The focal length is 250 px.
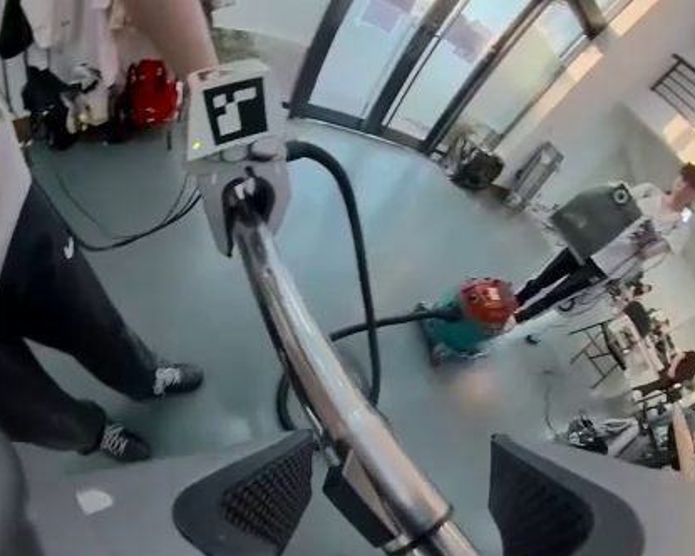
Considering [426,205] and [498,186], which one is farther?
[498,186]

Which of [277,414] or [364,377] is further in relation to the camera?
[364,377]

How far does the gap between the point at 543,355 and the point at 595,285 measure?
0.808 m

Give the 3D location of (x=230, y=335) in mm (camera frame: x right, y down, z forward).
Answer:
(-462, 215, 966)

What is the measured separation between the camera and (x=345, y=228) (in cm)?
157.3

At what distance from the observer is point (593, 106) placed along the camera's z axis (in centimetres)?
209.6

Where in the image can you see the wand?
(359, 429)

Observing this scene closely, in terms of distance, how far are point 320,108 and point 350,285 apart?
188.9 centimetres

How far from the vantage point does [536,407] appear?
124.9 cm

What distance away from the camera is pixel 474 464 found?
91.0 centimetres

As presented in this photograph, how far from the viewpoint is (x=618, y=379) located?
1.967 m

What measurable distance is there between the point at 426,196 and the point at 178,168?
1.944 metres

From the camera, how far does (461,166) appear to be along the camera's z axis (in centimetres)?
267.0

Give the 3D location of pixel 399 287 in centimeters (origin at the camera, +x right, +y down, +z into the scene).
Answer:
(29.4, 5.0, 143.7)

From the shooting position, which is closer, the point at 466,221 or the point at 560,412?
the point at 560,412

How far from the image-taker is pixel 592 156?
2.903 metres

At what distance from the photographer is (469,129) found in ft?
8.906

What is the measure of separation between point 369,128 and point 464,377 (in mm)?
2506
